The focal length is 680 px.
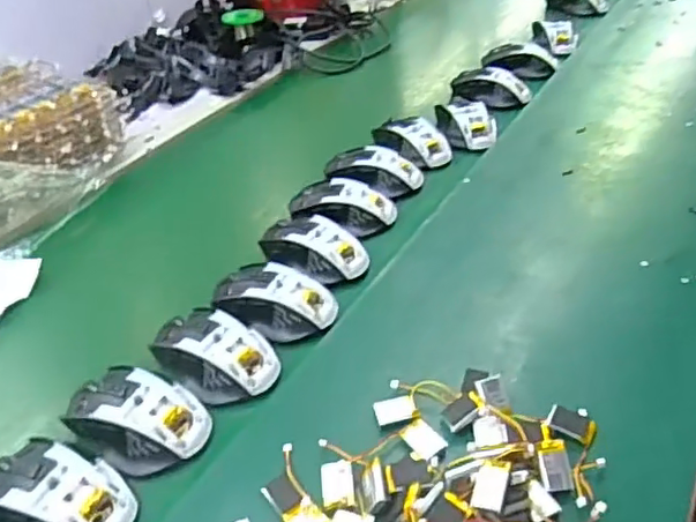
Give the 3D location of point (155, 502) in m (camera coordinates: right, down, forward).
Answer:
(-0.133, 0.167, 0.484)

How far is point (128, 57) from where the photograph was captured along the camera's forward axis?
110.0cm

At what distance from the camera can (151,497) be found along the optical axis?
1.602 ft

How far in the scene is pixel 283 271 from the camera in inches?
24.74

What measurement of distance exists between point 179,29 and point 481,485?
103.3 cm

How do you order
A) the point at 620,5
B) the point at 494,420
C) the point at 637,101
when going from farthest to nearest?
the point at 620,5 > the point at 637,101 > the point at 494,420

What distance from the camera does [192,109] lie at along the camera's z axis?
1.015m

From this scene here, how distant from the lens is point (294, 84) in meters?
1.149

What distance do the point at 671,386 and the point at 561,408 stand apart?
8.4cm

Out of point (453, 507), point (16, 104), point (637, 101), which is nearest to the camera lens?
point (453, 507)

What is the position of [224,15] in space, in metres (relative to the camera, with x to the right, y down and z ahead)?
(-0.215, -0.427, 1.152)

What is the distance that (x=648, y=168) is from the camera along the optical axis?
2.580 feet

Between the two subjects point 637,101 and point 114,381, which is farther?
point 637,101

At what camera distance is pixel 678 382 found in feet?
1.663

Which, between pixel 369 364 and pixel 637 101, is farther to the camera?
pixel 637 101

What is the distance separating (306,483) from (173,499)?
0.306 feet

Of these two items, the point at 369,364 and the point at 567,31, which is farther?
the point at 567,31

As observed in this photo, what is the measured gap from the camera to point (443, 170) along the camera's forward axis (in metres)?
0.816

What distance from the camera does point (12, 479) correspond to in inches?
18.63

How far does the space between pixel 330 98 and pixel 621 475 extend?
3.003 ft

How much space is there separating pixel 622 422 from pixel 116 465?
37.1 centimetres

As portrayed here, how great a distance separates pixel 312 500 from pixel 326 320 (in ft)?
0.594

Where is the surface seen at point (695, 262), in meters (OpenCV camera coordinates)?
(0.333, 0.001, 0.642)
